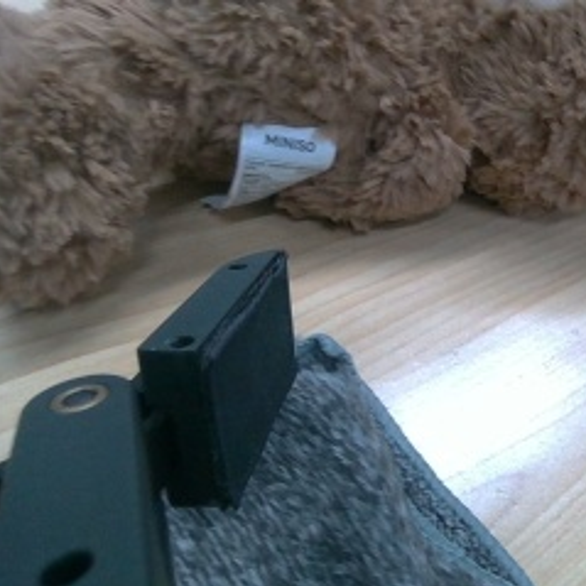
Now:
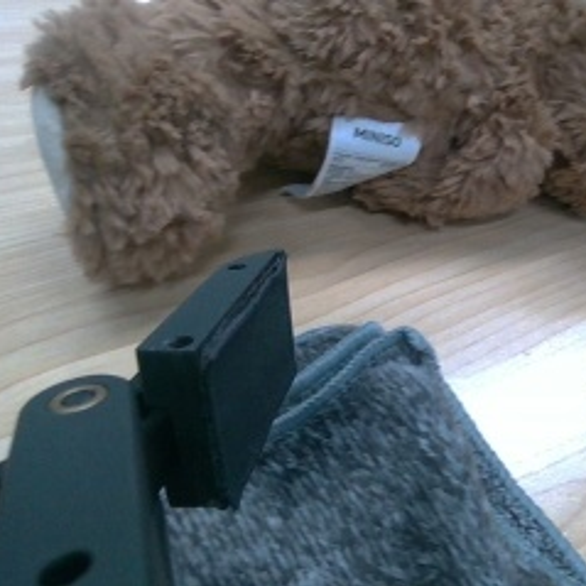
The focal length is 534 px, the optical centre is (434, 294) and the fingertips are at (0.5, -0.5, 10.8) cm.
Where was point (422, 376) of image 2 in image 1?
[338, 383]
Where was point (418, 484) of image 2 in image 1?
[333, 493]
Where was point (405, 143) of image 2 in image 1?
[320, 148]
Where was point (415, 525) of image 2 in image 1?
[331, 536]
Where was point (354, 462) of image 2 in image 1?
[270, 475]
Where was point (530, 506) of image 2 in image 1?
[457, 506]
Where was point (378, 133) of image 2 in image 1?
[291, 139]
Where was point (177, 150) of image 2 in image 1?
[72, 165]
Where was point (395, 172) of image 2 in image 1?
[315, 178]
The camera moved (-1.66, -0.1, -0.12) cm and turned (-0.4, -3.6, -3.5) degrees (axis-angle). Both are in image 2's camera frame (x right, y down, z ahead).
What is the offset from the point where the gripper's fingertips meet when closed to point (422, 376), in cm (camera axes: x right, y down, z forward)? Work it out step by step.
Match in image 1: (338, 383)
Lens distortion: small
Corrected for the turn = (338, 383) rotated by (0.4, 3.6, 3.5) degrees = (367, 373)
Disparity in x = 367 - 422 = -55 px
Pixels from centre = 367 - 434 = -67 px
Depth = (focal length × move right - pixels from centre × move ahead) / disparity = (534 × (-1.66) - (-67) × (-0.12)) / (-55) = (-886.44 - 8.04) / (-55) = -894.48 / (-55) = 16.3 cm
Right of the camera = (x - centre x) × depth / focal length = (422 - 434) × 16.3 / 534 = -0.4 cm
Down from the camera = (y - centre y) × depth / focal length = (376 - 294) × 16.3 / 534 = 2.5 cm
From the fingertips = (right, down, depth) - fingertips = (-0.4, 2.5, 16.3) - (0.5, -0.5, 10.8) = (-0.9, 3.0, 5.5) cm
Between the fingers? no
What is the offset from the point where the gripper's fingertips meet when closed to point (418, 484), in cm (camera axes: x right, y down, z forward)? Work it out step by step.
Match in image 1: (333, 493)
Lens distortion: small
Corrected for the turn = (333, 493) rotated by (0.4, 3.6, 3.5) degrees = (356, 481)
Disparity in x = 356 - 418 = -62 px
Pixels from centre = 356 - 434 = -78 px
Depth = (focal length × move right - pixels from centre × move ahead) / disparity = (534 × (-1.66) - (-78) × (-0.12)) / (-62) = (-886.44 - 9.36) / (-62) = -895.8 / (-62) = 14.4 cm
Right of the camera = (x - centre x) × depth / focal length = (418 - 434) × 14.4 / 534 = -0.4 cm
Down from the camera = (y - centre y) × depth / focal length = (484 - 294) × 14.4 / 534 = 5.1 cm
From the fingertips = (right, down, depth) - fingertips = (-0.4, 5.1, 14.4) - (0.5, -0.5, 10.8) = (-0.9, 5.6, 3.6) cm
Between the fingers? no
